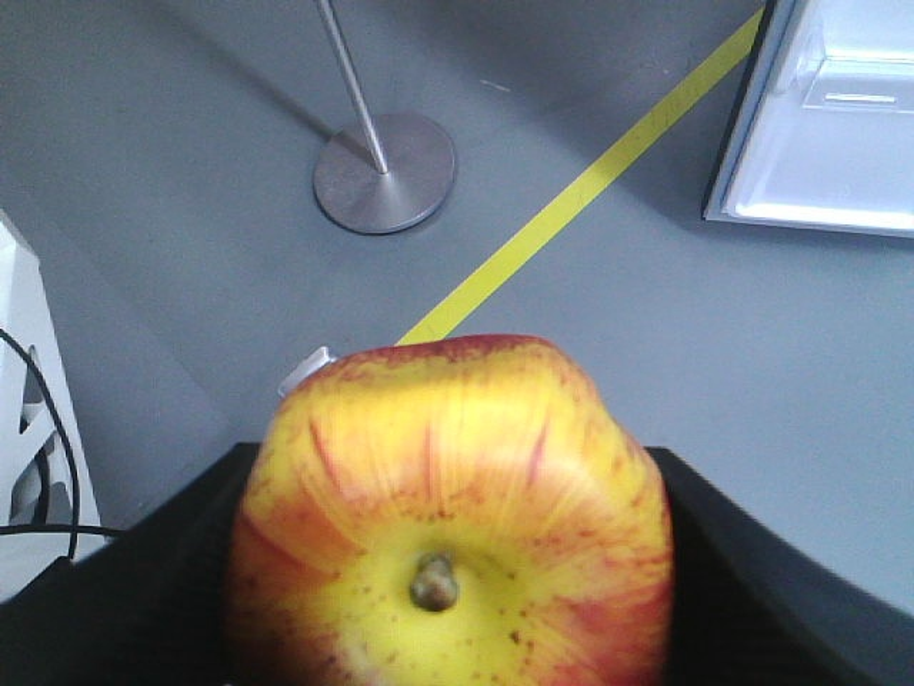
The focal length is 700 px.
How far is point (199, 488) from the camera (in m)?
0.099
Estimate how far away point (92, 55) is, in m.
1.690
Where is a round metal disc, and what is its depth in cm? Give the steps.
Position in the image: (366, 200)
Edges: (319, 200), (454, 148)
Apparent span = √((454 - 319)² + (200 - 148)²) = 145 px
Physical span ≈ 28.2 cm
Distance from the camera = focal length × physical span / apparent span = 700 × 28.2 / 145 = 136.1 cm
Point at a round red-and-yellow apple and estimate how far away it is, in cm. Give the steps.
Position in the image: (452, 522)
Edges: (239, 510), (667, 510)
Apparent span = 667 - 239 = 428 px
Physical span ≈ 5.9 cm
Distance from the camera = focal length × physical span / apparent span = 700 × 5.9 / 428 = 9.6 cm
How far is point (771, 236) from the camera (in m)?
1.239
